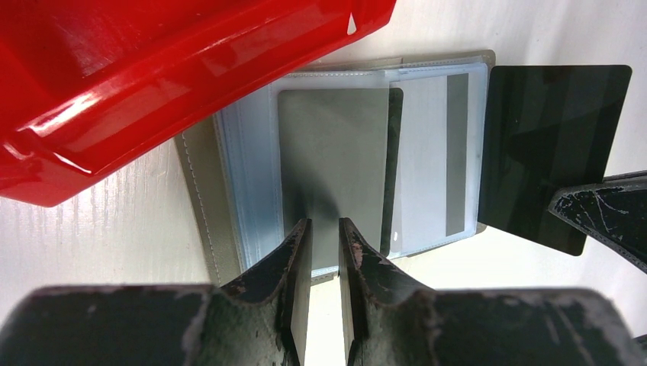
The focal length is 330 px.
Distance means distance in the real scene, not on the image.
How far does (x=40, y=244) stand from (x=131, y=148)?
0.062m

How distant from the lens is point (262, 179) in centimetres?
13.3

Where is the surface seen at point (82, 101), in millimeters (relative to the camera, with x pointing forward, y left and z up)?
(75, 57, 19)

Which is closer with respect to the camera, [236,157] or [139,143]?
[139,143]

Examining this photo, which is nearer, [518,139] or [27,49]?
[27,49]

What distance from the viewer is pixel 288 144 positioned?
0.133 m

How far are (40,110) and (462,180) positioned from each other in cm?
16.9

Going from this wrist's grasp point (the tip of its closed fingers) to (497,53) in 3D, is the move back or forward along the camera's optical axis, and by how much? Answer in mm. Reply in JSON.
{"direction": "forward", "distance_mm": 25}

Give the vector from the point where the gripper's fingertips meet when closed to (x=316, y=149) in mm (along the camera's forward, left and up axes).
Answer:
(-11, 3, 33)

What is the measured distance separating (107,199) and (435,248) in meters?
0.157

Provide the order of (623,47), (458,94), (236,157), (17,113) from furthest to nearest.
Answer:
1. (623,47)
2. (458,94)
3. (236,157)
4. (17,113)

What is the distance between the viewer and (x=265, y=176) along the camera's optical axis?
13.4 centimetres

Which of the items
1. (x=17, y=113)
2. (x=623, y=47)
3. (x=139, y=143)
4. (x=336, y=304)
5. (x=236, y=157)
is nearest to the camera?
(x=17, y=113)

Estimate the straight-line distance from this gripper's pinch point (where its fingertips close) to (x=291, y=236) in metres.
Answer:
0.035

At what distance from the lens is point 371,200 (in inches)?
6.11

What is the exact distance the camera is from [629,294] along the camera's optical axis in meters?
0.330

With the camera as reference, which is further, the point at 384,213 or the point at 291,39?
the point at 384,213

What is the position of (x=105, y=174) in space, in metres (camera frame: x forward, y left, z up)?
(0.090, 0.061, 0.003)

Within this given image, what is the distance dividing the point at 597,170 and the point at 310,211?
0.409 feet

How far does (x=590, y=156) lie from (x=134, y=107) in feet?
0.565

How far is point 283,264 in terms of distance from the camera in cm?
9.1

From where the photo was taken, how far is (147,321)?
0.031m

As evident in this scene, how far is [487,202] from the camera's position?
17.9cm

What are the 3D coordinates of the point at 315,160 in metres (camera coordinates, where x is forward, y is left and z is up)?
(0.139, 0.006, 0.010)

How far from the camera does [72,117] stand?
0.075 metres

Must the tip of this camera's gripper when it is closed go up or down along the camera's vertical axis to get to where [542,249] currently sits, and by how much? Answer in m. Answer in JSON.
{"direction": "down", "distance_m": 0.030}

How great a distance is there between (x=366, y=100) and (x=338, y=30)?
0.042 meters
